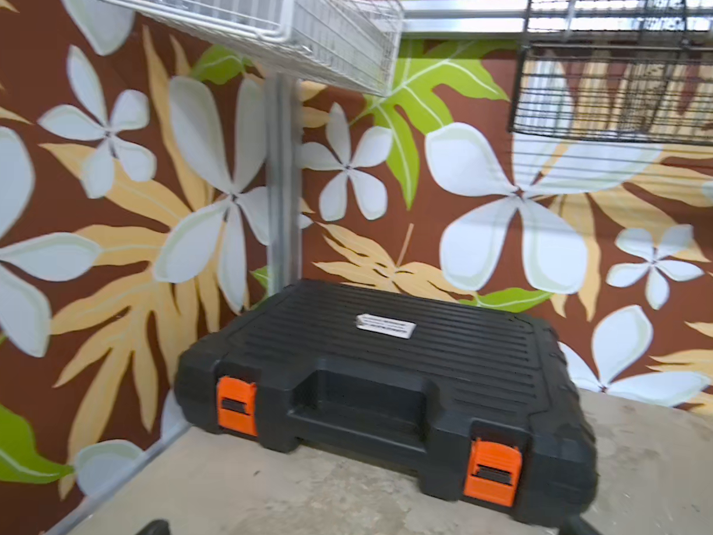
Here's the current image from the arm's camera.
Can you estimate how wide the orange latch at x=497, y=460 actually is? [centimetres]
=> approximately 3.6 centimetres
Tell me: the black case at x=392, y=399 or the orange latch at x=497, y=460, which is nearer the camera?
=> the orange latch
